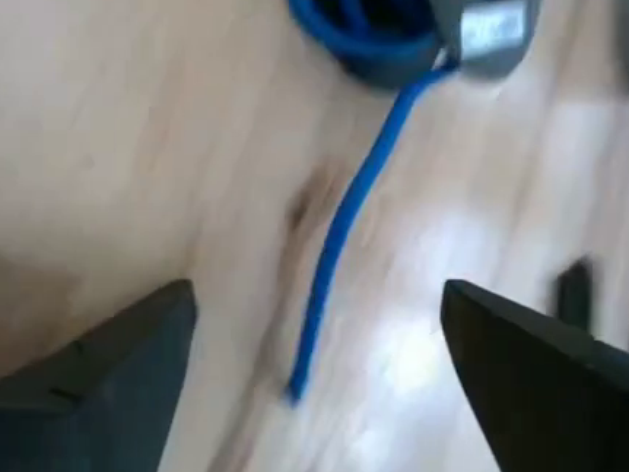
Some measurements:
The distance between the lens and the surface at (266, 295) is 13.7 cm.
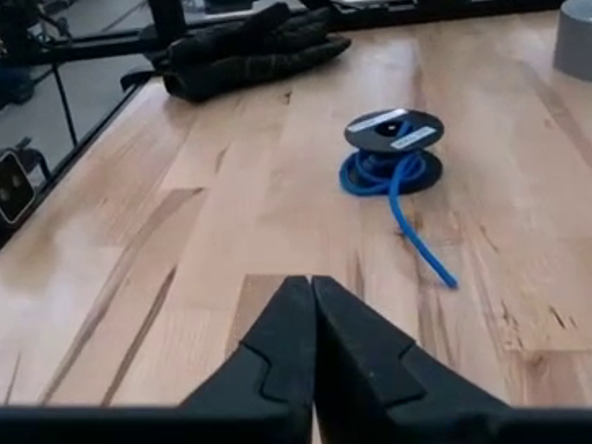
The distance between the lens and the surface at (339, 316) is 8.5 cm.
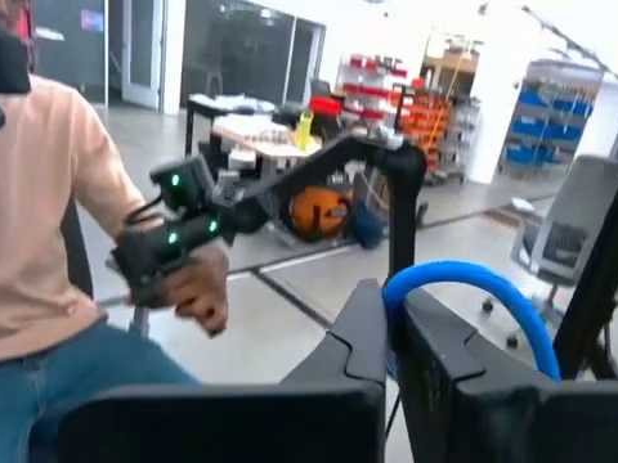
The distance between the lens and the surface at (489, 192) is 539.6 cm.
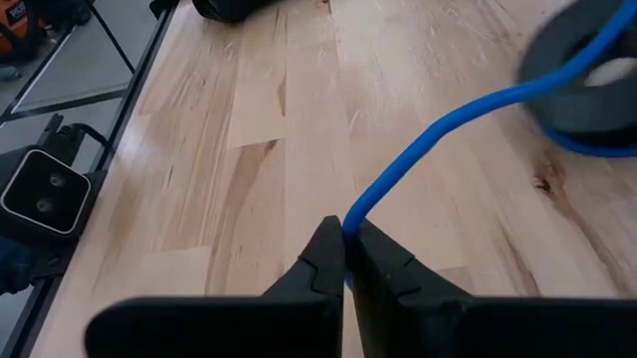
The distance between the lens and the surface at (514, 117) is 19.2 cm.
